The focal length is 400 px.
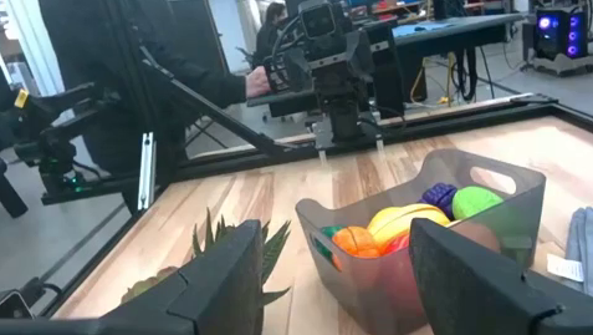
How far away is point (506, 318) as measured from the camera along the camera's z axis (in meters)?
0.07

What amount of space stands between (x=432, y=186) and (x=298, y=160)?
357 millimetres

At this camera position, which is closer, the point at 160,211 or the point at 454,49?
the point at 160,211

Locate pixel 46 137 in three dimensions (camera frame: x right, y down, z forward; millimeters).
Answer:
(-486, -58, 780)

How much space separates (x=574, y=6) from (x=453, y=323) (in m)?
4.91

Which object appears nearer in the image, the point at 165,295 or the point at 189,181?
the point at 165,295

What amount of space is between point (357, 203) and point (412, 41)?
0.83m

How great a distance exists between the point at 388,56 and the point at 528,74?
467.9cm

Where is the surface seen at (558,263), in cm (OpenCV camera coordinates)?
(22.5, 8.2, 34.2)

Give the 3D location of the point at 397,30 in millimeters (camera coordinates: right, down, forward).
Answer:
(316, -430, 1255)

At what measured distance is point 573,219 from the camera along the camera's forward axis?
39.9 centimetres

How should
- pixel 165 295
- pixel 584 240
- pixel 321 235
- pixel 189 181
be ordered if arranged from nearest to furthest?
pixel 165 295 → pixel 321 235 → pixel 584 240 → pixel 189 181

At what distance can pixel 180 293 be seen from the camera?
0.216ft

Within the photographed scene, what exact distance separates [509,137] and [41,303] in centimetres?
70.2

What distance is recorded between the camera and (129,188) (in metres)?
0.81

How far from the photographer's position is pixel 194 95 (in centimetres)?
74.0

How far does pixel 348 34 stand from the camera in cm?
56.1

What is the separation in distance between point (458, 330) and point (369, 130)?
0.69 meters

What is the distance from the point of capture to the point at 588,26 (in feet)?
12.56

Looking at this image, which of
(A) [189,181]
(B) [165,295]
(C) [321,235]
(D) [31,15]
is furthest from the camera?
(D) [31,15]

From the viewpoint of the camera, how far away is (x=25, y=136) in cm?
77.3

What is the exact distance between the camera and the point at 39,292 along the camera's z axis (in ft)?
1.48

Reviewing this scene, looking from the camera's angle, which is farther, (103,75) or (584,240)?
(103,75)
